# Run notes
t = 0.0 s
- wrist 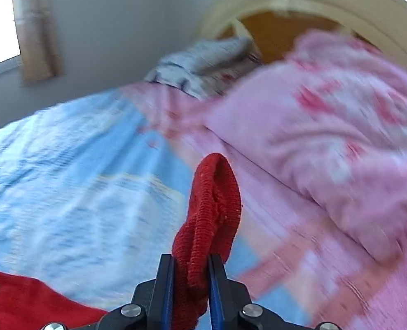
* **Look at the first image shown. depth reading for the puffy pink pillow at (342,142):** 39.8 centimeters
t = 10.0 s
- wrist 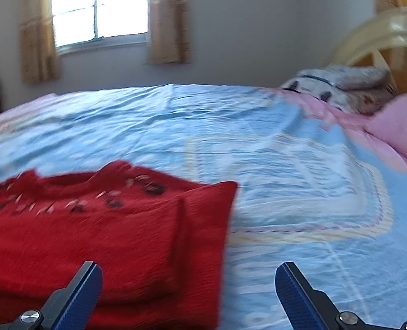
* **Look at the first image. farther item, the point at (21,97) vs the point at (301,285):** The point at (21,97)
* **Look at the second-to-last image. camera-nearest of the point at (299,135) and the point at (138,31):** The point at (299,135)
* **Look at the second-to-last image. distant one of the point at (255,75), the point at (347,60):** The point at (255,75)
